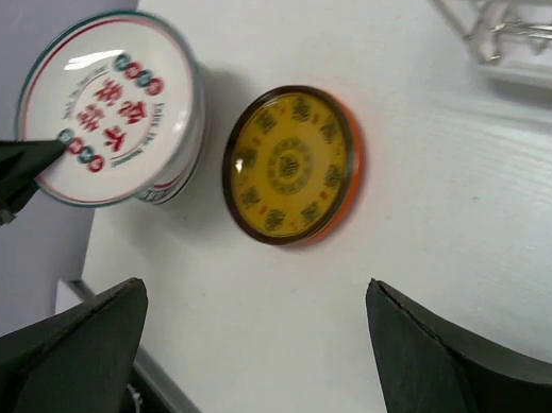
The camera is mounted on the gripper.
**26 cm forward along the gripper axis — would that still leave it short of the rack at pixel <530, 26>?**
No.

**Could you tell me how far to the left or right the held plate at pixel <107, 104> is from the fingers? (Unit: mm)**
Left by 159 mm.

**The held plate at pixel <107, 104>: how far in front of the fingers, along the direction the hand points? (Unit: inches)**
11.1 in.

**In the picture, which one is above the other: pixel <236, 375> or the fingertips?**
The fingertips.

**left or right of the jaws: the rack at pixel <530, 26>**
Right.

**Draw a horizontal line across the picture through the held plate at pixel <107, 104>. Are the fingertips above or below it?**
Below.

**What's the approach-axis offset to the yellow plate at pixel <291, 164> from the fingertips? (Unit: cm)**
23.2 cm.

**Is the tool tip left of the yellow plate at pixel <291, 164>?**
Yes.

